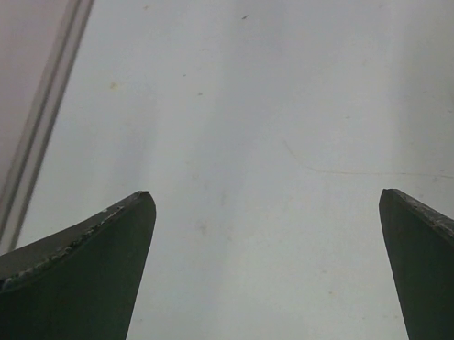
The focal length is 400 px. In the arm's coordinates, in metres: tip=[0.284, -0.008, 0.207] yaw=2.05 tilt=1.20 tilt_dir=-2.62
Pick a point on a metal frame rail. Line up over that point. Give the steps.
Metal frame rail: pixel (52, 86)
Where the gripper would land: (290, 246)
Offset right in the picture ≈ -0.268 m
Offset up in the picture ≈ 0.183 m
Picture right, in the arm's axes = (cos(yaw), sin(yaw)) = (cos(2.05), sin(2.05)) = (-0.461, 0.887)
Picture up, in the arm's axes = (-sin(yaw), cos(yaw)) = (-0.887, -0.461)
Move = offset right · picture right + offset up · picture up = -0.268 · (-0.461, 0.887) + 0.183 · (-0.887, -0.461) = (-0.039, -0.322) m
Target = tip + move = (0.284, -0.008) + (-0.039, -0.322) = (0.245, -0.330) m
Length of the move = √((-0.039)² + (-0.322)²) = 0.324 m
Lined up already (within 0.02 m)? 0.324 ≥ 0.02, so no
